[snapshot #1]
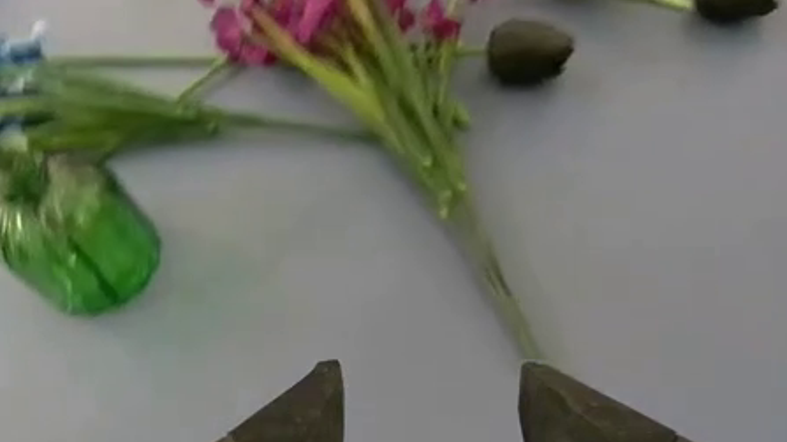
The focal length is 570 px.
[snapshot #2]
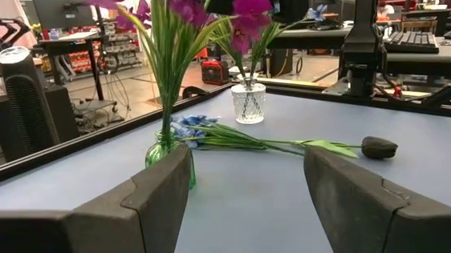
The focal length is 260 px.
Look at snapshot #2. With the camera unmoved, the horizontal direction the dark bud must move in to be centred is left.
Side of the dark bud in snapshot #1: right.
